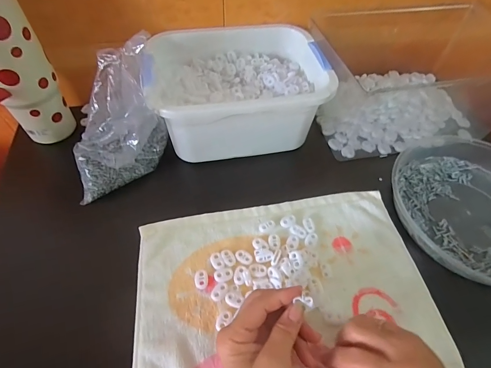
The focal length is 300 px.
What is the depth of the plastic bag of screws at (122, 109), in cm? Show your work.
Edges: (143, 31), (81, 204)
Real size ≈ 24.5 cm
Size in the image = √((143 − 81)² + (204 − 31)²) = 184 px
Distance = focal length × real size ÷ size in the image = 300 × 24.5 ÷ 184 = 39.9 cm
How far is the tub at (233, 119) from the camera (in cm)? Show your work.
Edges: (155, 85), (338, 85)
Real size ≈ 28.2 cm
Size in the image = 338 − 155 = 183 px
Distance = focal length × real size ÷ size in the image = 300 × 28.2 ÷ 183 = 46.2 cm
